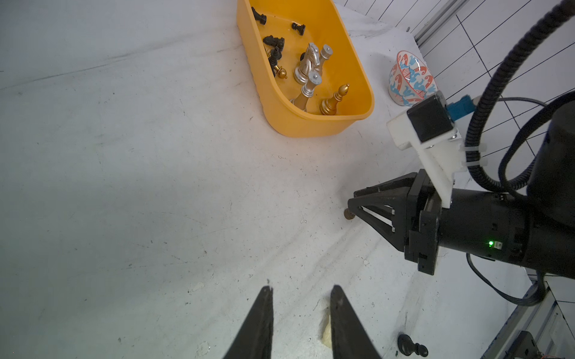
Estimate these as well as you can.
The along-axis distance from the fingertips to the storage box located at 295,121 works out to 18 cm.
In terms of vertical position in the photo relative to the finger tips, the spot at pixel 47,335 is further down.
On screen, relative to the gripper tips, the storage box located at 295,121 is higher.
